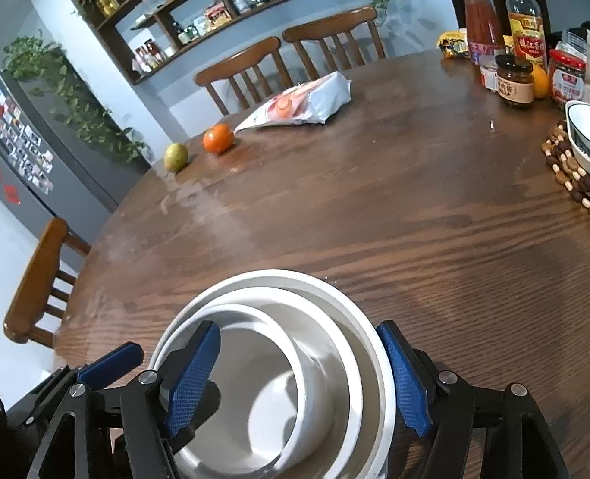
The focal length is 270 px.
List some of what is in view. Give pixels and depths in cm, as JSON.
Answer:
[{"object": "bowls", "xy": [275, 390], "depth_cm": 13.5}]

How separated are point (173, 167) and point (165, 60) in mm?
982

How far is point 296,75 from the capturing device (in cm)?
120.2

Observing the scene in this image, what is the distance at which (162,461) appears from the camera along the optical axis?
41 mm

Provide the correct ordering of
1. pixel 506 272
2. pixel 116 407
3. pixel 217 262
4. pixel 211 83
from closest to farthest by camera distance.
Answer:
pixel 116 407
pixel 506 272
pixel 217 262
pixel 211 83

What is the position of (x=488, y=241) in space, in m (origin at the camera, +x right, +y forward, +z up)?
(0.148, 0.165, 0.001)

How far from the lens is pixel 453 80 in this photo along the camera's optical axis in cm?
34.2

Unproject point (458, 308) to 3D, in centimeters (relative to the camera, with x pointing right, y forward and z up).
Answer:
(10.8, 14.8, -4.4)

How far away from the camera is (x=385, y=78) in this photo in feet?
1.41

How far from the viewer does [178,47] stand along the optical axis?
94.2 cm

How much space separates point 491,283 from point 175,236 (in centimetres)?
37.4

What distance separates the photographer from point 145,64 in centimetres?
100.6

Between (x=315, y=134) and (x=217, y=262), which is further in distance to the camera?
(x=315, y=134)

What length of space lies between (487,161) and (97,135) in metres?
1.54

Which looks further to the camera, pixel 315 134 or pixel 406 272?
pixel 315 134

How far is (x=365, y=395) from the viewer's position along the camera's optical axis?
8.8cm

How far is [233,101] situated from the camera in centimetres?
127.2

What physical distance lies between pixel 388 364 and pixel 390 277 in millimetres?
104
